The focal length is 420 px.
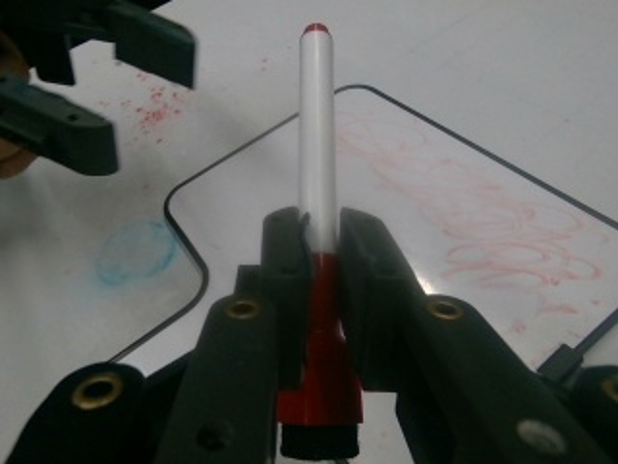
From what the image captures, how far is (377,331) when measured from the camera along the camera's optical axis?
0.079m

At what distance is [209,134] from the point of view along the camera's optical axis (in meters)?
0.290

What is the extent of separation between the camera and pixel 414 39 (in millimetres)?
320

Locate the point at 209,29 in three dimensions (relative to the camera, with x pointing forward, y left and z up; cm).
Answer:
(38.4, 9.3, 18.8)

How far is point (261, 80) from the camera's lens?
1.050ft

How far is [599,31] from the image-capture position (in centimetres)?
28.9

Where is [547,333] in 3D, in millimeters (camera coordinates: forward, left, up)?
(171, -94, -40)

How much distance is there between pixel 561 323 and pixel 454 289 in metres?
0.041

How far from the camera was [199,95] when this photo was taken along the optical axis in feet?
1.052

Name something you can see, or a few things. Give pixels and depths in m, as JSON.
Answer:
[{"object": "red marker", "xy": [317, 126], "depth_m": 0.137}]

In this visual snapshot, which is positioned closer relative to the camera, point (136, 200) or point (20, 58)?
point (20, 58)

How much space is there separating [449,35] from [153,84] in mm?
236

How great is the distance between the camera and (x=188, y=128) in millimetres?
298

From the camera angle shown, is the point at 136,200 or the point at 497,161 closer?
the point at 497,161

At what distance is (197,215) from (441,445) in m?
0.200

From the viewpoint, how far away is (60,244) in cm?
24.8

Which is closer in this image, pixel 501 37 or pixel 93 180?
pixel 93 180

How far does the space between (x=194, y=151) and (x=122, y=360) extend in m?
0.146
